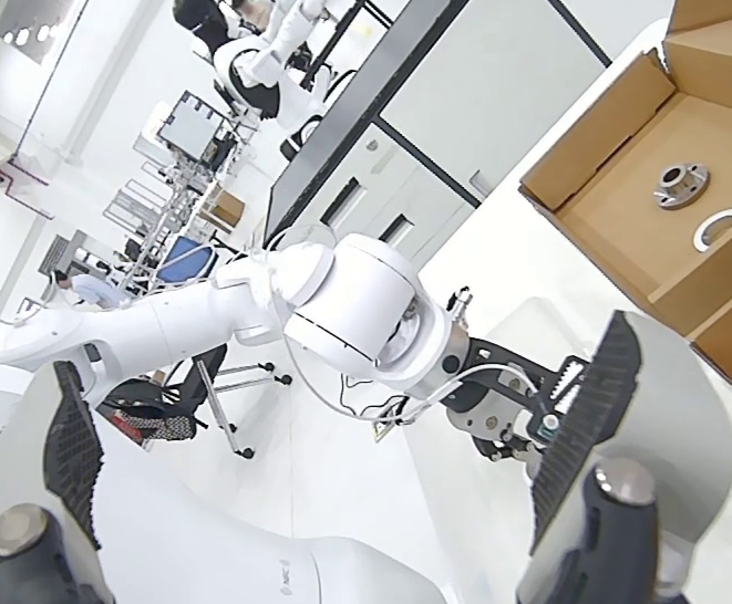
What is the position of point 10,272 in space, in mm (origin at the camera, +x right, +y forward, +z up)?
(-4002, 5789, 320)

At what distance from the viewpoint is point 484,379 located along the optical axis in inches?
16.50

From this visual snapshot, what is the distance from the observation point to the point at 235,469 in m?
3.50

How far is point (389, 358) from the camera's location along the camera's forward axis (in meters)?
0.43

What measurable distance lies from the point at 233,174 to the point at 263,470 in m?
2.51

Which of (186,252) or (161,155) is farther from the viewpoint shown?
(161,155)

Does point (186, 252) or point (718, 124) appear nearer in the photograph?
point (718, 124)

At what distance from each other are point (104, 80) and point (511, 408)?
6444 millimetres

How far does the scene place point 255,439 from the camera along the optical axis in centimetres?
347.7

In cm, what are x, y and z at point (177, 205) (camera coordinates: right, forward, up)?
(-164.0, 451.9, 80.6)

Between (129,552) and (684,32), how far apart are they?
80.0cm

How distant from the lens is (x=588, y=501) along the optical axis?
0.239 ft

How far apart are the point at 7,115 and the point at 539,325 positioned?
279.27 inches

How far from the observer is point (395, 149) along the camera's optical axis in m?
1.05

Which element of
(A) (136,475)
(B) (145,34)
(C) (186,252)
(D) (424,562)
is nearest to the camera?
(A) (136,475)

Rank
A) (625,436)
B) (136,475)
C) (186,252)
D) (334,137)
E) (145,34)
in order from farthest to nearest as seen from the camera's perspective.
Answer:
1. (145,34)
2. (186,252)
3. (334,137)
4. (136,475)
5. (625,436)

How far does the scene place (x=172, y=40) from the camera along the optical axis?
5.54m

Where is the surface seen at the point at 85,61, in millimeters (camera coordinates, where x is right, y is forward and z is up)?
(-2975, 5576, 2517)

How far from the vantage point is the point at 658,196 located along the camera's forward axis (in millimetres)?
593

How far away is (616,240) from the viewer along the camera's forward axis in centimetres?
61.5

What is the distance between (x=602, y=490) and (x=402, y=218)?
3.582 feet

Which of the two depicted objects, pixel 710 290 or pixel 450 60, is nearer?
pixel 710 290

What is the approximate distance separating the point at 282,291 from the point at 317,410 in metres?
2.56
